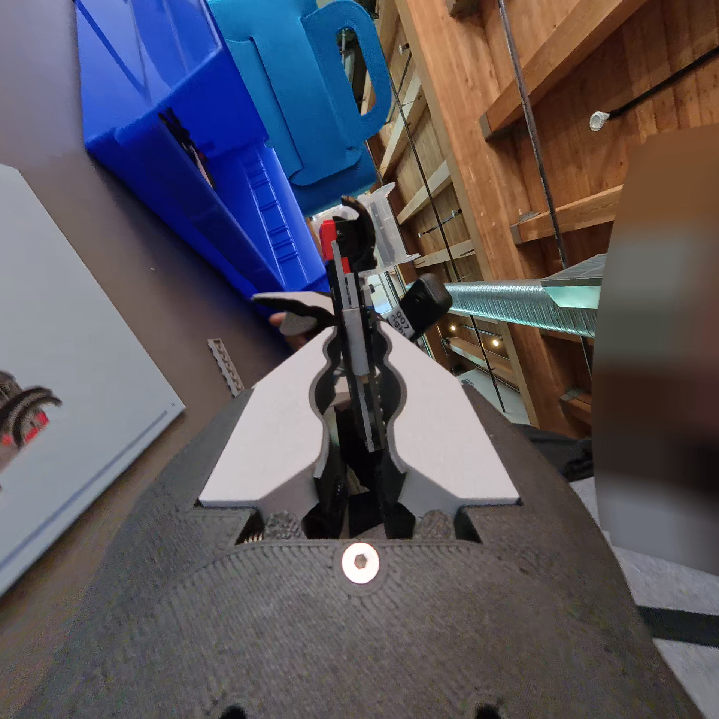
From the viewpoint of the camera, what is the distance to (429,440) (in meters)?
0.077

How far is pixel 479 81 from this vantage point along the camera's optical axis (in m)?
3.339

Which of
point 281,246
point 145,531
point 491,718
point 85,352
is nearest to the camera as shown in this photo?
point 491,718

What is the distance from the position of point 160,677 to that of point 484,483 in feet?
0.203

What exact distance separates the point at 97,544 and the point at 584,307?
2695 mm

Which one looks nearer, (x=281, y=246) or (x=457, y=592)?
(x=457, y=592)

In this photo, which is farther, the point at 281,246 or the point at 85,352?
the point at 281,246

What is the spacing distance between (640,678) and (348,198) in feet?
0.479

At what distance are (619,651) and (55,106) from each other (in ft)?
1.032

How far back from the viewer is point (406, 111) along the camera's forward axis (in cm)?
488.0

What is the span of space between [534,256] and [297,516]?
4530 millimetres

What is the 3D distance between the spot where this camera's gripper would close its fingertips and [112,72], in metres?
0.242

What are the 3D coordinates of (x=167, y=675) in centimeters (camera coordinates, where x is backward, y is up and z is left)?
(-4.0, -4.1, 2.5)

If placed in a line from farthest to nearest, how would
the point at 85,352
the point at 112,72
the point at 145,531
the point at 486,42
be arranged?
1. the point at 486,42
2. the point at 112,72
3. the point at 85,352
4. the point at 145,531

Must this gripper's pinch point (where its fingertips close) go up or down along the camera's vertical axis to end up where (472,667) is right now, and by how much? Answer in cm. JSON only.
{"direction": "down", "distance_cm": 5.7}

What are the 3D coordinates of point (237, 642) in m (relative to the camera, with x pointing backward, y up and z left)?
(-0.042, -0.040, 0.017)

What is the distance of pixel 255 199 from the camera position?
409 mm

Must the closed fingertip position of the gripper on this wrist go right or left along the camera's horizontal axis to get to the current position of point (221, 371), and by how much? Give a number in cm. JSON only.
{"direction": "left", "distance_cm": 10.7}

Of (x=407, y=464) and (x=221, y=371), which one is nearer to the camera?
(x=407, y=464)

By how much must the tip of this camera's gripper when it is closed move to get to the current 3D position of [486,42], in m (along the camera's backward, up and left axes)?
(-3.108, 3.406, -1.370)

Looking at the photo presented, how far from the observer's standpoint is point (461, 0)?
3.032m

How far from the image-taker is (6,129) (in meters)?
0.135

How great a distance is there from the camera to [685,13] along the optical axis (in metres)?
1.778

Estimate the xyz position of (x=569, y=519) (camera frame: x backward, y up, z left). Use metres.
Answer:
(-0.060, -0.032, -0.042)

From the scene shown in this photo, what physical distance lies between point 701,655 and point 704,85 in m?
3.088

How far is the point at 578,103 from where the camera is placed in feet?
8.526

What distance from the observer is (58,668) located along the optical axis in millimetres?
43
